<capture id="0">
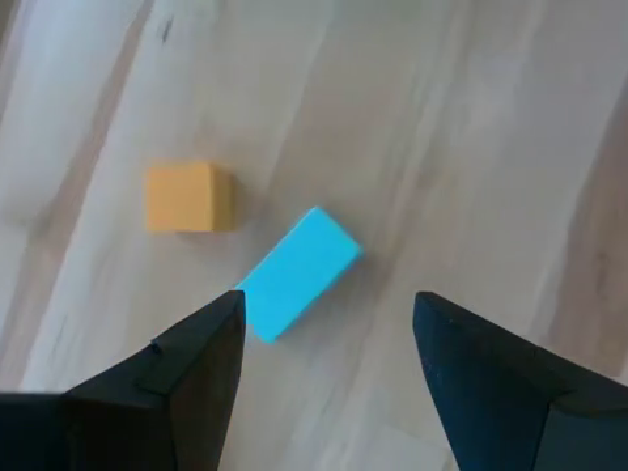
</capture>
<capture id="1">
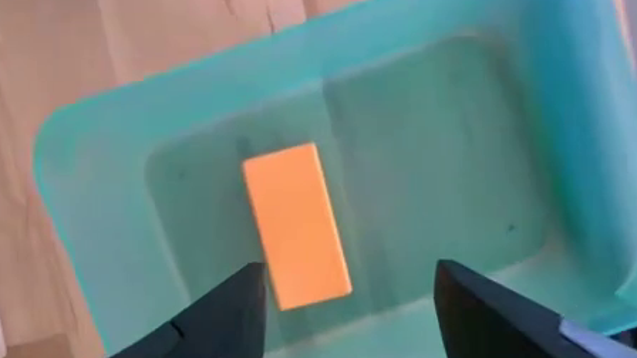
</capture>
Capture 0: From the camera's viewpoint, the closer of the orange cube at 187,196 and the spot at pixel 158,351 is the spot at pixel 158,351.
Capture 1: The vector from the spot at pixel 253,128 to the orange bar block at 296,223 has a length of 55 millimeters.
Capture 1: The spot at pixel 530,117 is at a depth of 208 millimeters.
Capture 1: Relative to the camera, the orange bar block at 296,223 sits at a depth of 176 millimeters.
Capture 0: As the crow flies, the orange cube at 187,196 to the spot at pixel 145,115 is 62 millimeters.
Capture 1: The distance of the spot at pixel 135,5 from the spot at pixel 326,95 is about 94 millimeters.
